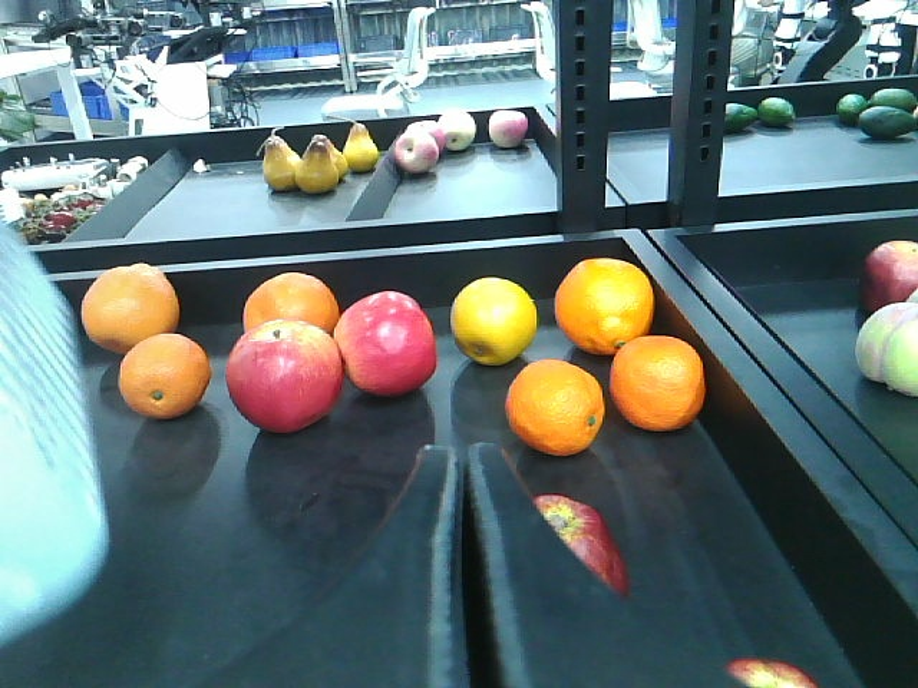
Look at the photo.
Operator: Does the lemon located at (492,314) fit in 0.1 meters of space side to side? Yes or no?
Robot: yes
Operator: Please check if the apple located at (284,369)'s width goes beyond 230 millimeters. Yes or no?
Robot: no
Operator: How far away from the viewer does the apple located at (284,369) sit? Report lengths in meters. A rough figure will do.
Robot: The depth is 0.58 meters.
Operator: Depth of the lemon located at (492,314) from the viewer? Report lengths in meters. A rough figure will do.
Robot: 0.65 meters, roughly.
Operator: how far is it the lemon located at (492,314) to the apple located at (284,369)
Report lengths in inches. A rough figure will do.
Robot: About 8 inches.
